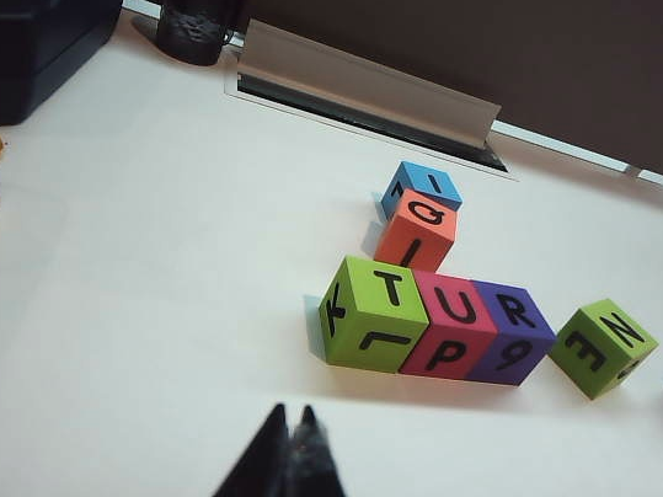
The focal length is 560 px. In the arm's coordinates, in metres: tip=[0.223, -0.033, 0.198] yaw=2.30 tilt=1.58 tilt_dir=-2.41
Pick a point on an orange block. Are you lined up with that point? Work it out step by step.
Orange block: at (418, 229)
Where the gripper would land, going straight down: below the image
Gap right in the image ~ 0.111 m
Gap up in the image ~ 0.318 m
Image right, in the arm's axes = (cos(yaw), sin(yaw)) = (cos(2.30), sin(2.30)) = (-0.666, 0.746)
Image up, in the arm's axes = (-sin(yaw), cos(yaw)) = (-0.746, -0.666)
Move = gap right * image right + gap up * image up = 0.111 * (-0.666, 0.746) + 0.318 * (-0.746, -0.666) = (-0.311, -0.129) m
Target = tip + move = (0.223, -0.033) + (-0.311, -0.129) = (-0.088, -0.162) m
Distance to move = sqrt((-0.311)**2 + (-0.129)**2) = 0.337 m
Lined up (within 0.02 m)? 0.337 >= 0.02, so no
